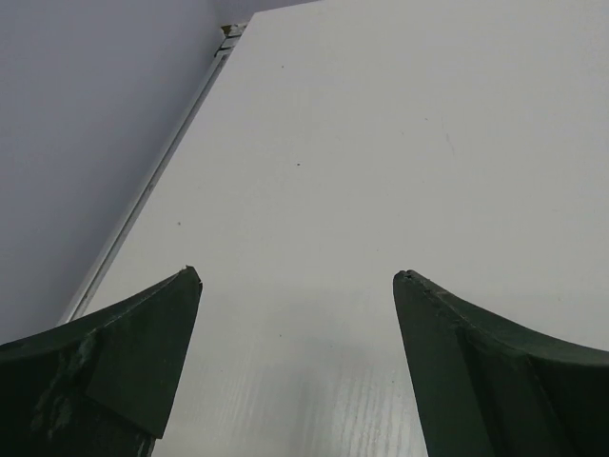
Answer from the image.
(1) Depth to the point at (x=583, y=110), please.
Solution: The point at (x=583, y=110) sits 26.7cm from the camera.
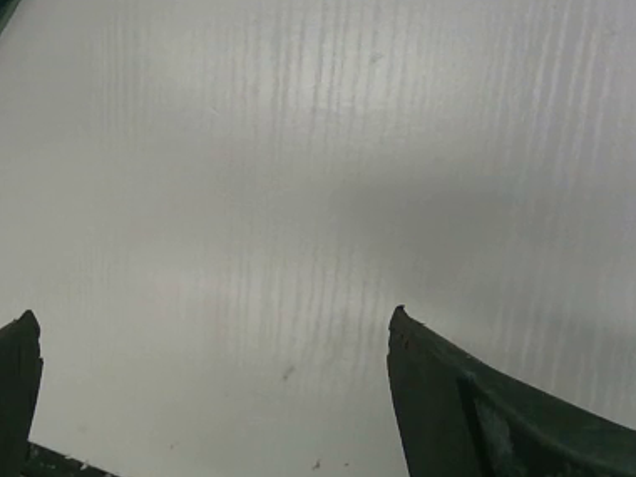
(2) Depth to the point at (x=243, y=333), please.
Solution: The point at (x=243, y=333) sits 25.4cm from the camera.
